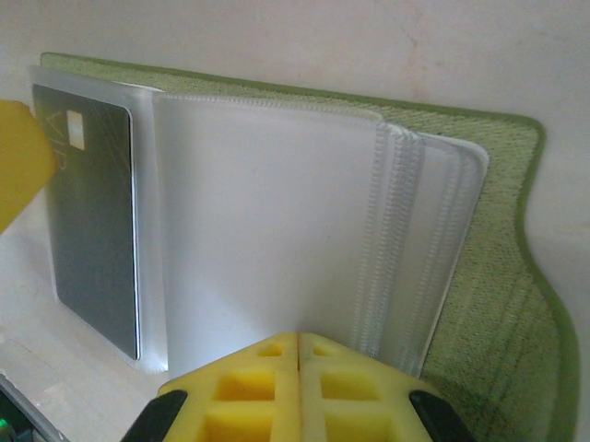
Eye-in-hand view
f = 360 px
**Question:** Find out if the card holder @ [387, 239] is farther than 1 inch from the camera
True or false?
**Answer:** true

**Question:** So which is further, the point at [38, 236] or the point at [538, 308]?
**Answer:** the point at [38, 236]

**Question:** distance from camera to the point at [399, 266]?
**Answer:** approximately 3.0 inches

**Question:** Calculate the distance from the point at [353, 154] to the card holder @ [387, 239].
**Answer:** approximately 0.8 inches

